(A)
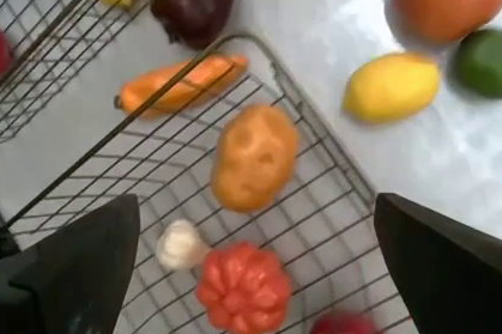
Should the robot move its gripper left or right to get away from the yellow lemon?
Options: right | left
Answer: left
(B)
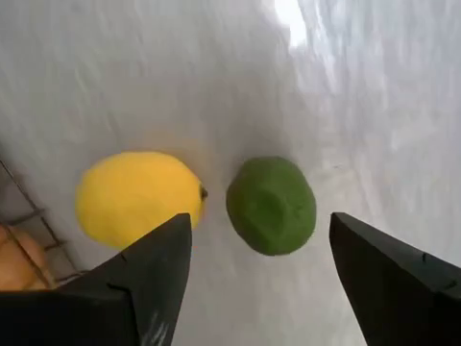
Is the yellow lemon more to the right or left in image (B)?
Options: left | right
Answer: left
